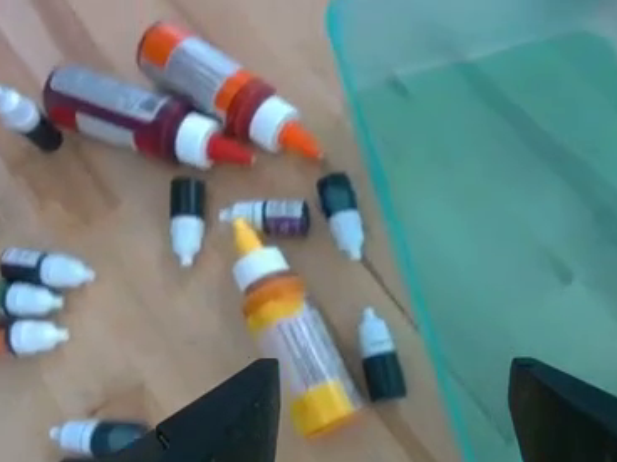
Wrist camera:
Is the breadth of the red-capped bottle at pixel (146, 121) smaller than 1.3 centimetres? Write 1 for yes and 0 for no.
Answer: 0
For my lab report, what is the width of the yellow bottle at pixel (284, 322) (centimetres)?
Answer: about 3.1 centimetres
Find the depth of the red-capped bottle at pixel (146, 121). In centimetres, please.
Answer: about 28.9 centimetres
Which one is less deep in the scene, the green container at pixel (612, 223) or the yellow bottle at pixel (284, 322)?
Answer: the yellow bottle
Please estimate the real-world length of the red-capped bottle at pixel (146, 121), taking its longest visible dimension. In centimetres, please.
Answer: about 11.9 centimetres
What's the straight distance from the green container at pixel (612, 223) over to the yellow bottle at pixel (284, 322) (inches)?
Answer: about 7.5 inches
